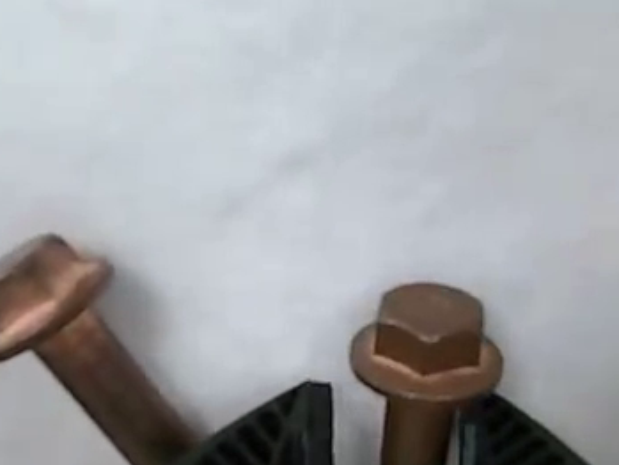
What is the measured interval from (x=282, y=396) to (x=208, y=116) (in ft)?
0.134

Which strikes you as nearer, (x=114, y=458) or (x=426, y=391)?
(x=426, y=391)

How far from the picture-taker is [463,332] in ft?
0.336

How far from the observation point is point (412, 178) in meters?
0.106

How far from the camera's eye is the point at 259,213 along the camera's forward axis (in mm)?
110

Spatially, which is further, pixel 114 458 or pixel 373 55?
pixel 114 458

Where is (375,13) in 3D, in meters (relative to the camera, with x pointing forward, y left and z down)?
(0.101, -0.008, -0.027)

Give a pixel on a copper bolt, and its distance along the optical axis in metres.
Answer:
[423,346], 0.102 metres

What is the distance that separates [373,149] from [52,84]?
0.138 feet

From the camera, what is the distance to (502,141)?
10.4 centimetres

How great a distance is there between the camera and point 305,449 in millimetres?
112

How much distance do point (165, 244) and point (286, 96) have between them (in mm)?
27

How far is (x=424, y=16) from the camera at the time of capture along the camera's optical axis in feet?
0.328

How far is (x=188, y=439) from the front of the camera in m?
0.119

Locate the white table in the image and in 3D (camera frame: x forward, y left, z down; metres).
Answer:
[548, 66], at (0.100, -0.030, -0.021)

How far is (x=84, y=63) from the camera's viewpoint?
10.6cm

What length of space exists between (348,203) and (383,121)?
0.012 meters

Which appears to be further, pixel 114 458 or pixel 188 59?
pixel 114 458

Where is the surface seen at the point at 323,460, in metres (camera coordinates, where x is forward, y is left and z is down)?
(0.116, -0.002, 0.034)
